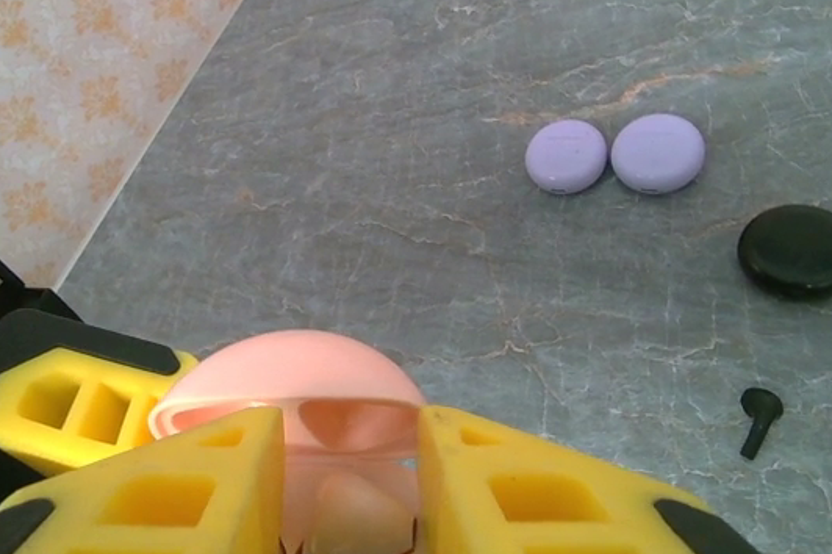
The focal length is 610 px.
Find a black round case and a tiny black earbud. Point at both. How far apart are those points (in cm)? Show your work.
Black round case: pixel (795, 249), depth ≈ 29.1 cm
Tiny black earbud: pixel (760, 417), depth ≈ 27.4 cm
Gap across the image ≈ 8.0 cm
Depth gap = 29.1 − 27.4 = 1.7 cm
Straight-line distance = √(gap across the image² + depth gap²) = √(8.0² + 1.7²) = 8.2 cm
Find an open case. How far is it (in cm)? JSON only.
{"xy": [297, 381], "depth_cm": 9.5}
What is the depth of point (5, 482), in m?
0.13
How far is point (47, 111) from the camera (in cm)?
64.7
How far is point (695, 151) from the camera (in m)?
0.34
